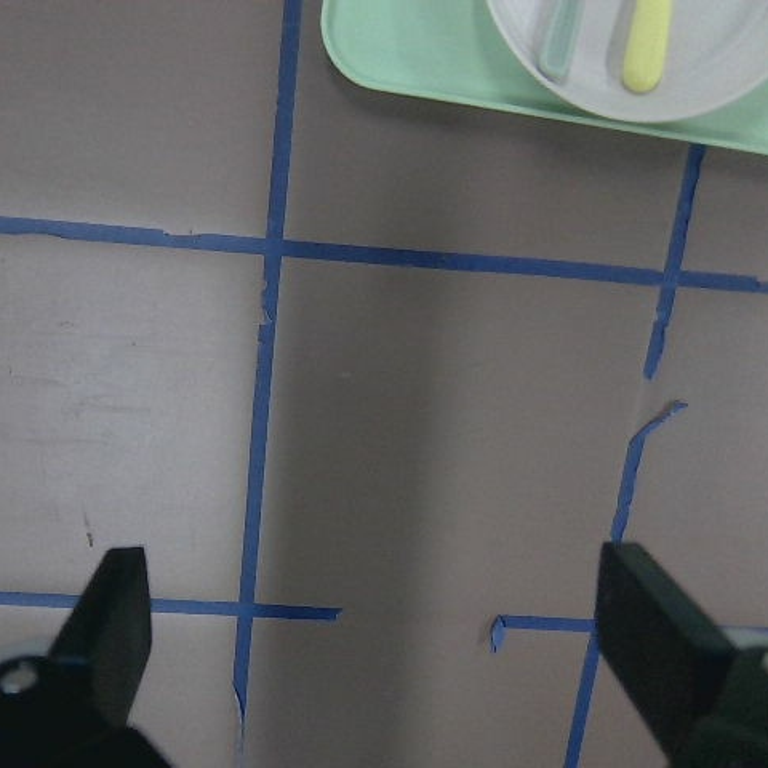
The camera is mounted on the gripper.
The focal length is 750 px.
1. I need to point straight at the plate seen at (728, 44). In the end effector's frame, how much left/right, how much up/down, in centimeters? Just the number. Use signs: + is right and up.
(21.0, 17.0)
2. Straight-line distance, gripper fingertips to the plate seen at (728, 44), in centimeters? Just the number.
40.4
